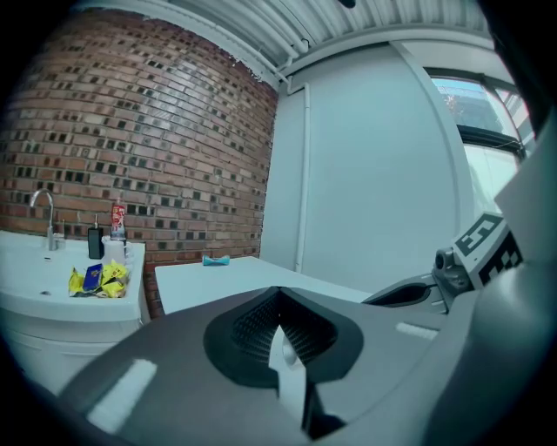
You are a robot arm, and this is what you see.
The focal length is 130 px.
Please tell me the depth of the point at [192, 149] as seen from the camera. Use inches. Round it. Use a full sentence. In this image, the depth of the point at [192, 149] is roughly 26 inches.
Does the camera see the point at [377, 301] at a greater distance than the point at [231, 232]? Nope
Relative to the camera, is the point at [254, 194] farther off than the point at [317, 233]? Yep
How much distance separates the camera from the point at [285, 186]? Use inches. Round it. Use a full sentence. Judging by eye, the point at [285, 186] is 40 inches from the camera.
how far the point at [254, 194] from the point at [377, 301]
Use inches. Round it. Use a full sentence. As the crow flies, the point at [254, 194] to the point at [377, 301] is 40 inches.
Say how far the point at [285, 186] is from the point at [295, 215]. Use inches. Round it. Use a full sentence. The distance separating the point at [285, 186] and the point at [295, 215] is roughly 10 inches.
Find out if the point at [295, 215] is farther than 50 inches from the camera Nope
